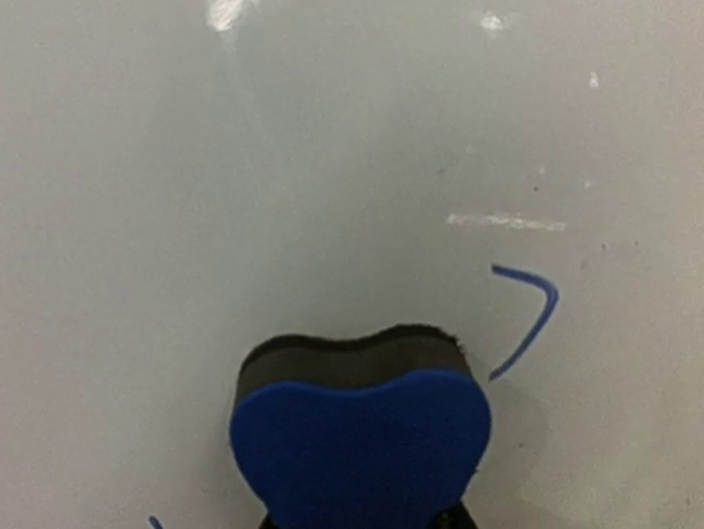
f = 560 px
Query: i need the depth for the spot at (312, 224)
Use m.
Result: 0.094
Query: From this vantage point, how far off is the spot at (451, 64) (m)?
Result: 0.088
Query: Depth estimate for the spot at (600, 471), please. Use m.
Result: 0.104
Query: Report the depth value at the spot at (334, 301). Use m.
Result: 0.096
